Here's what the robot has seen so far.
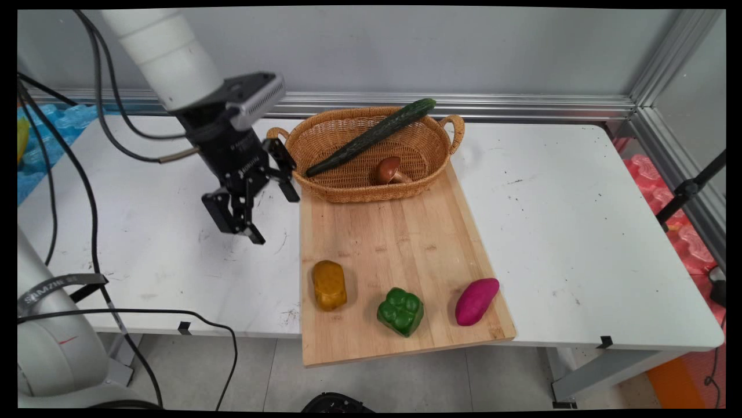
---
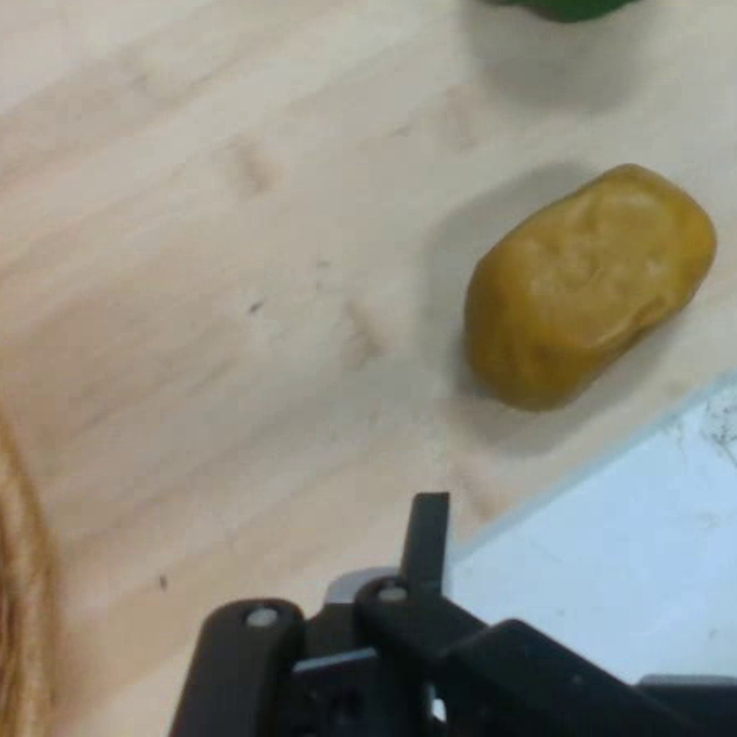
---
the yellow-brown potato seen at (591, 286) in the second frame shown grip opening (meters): 0.05
